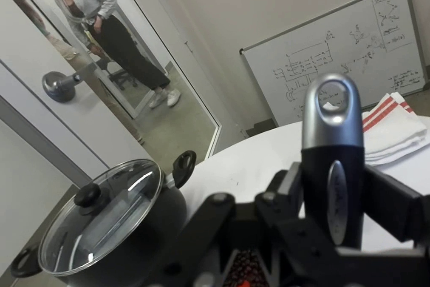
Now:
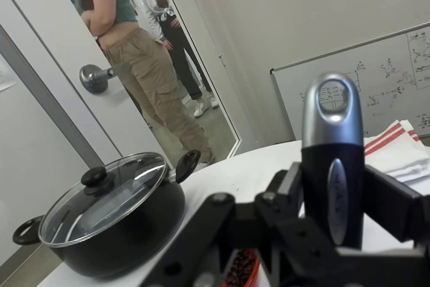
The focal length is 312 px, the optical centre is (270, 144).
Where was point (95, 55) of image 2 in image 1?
[55, 60]
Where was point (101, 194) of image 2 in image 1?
[98, 212]
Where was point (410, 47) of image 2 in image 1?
[376, 11]
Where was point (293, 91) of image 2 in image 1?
[265, 69]
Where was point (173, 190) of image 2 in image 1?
[173, 195]
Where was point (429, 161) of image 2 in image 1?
[426, 132]
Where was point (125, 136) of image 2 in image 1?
[103, 141]
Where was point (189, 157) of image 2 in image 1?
[183, 159]
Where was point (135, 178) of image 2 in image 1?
[129, 188]
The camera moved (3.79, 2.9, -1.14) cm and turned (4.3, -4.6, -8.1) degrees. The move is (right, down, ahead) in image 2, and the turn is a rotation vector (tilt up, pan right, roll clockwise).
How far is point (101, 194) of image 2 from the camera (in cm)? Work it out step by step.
Same point in image 1: (98, 212)
Lens distortion: small
Without the rotation = (98, 212) rotated by (-4.3, 4.6, 8.1) degrees = (118, 211)
Shift in x = 118 − 101 = 17 px
Pixels from centre = 118 − 270 = -152 px
Depth = (focal length × move right − pixels from centre × move ahead) ÷ shift = (312 × 3.79 − (-152) × (-1.14)) ÷ 17 = (1182.48 − 173.28) ÷ 17 = 1009.2 ÷ 17 = 59.4 cm
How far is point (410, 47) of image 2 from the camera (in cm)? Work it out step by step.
Same point in image 1: (376, 11)
Lens distortion: small
Without the rotation = (376, 11) rotated by (-4.3, 4.6, 8.1) degrees = (418, 52)
Shift in x = 418 − 410 = 8 px, too small to triangulate
Depth by eye ≈ 171.6 cm
